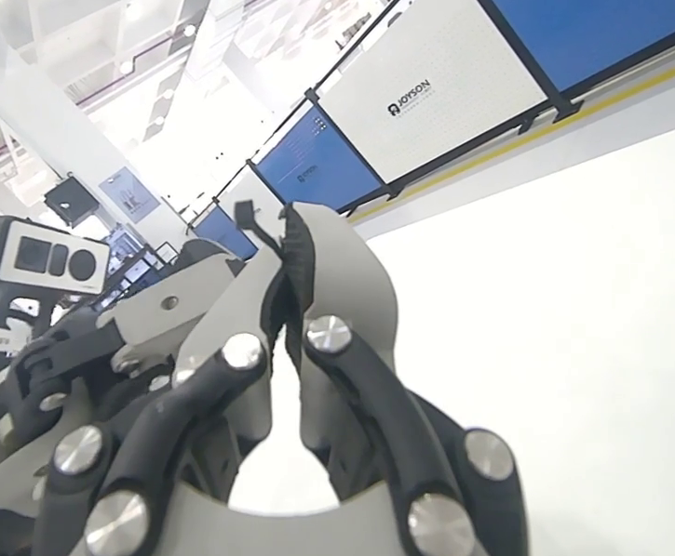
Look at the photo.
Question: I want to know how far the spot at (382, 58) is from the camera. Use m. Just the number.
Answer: 2.5

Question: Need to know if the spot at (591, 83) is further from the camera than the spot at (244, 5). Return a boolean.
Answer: False

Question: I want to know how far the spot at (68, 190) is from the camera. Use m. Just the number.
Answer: 4.5

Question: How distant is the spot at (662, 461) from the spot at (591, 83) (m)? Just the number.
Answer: 2.4

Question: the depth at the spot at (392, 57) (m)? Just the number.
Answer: 2.5

